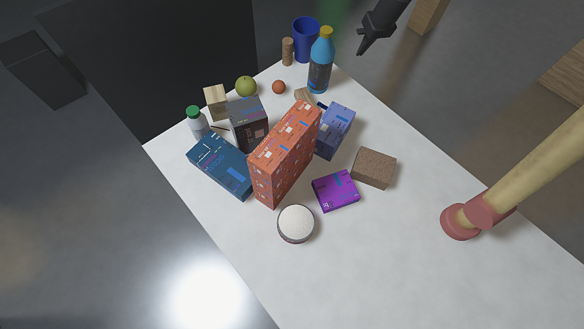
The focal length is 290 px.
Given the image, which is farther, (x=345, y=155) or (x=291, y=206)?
(x=345, y=155)

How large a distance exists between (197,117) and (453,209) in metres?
0.619

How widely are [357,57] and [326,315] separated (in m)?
1.602

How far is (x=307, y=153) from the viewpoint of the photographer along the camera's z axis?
2.135 feet

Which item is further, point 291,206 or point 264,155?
point 291,206

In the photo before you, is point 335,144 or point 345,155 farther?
point 345,155

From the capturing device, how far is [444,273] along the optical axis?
62.5cm

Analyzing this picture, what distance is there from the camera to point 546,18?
2.045m

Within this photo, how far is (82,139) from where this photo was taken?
148.5cm

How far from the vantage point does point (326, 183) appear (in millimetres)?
681

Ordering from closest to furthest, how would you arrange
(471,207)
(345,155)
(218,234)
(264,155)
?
(264,155) < (471,207) < (218,234) < (345,155)

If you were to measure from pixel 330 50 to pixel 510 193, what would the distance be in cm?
48.0

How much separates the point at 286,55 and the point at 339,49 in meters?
1.128

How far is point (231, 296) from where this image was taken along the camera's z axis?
1.182 m

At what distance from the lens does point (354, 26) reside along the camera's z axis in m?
1.940

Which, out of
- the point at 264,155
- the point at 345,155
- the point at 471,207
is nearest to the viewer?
the point at 264,155

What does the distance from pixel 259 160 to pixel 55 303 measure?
48.34 inches

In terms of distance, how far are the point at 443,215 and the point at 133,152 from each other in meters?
1.410

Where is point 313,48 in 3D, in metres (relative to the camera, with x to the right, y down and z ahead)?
(0.053, -0.287, 0.719)

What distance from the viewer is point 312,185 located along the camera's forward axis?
0.694 meters

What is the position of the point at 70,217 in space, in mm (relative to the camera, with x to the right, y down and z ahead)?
(-996, 239, 1304)

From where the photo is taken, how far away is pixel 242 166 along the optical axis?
677 millimetres

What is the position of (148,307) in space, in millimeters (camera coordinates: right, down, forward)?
(-570, 570, 1154)
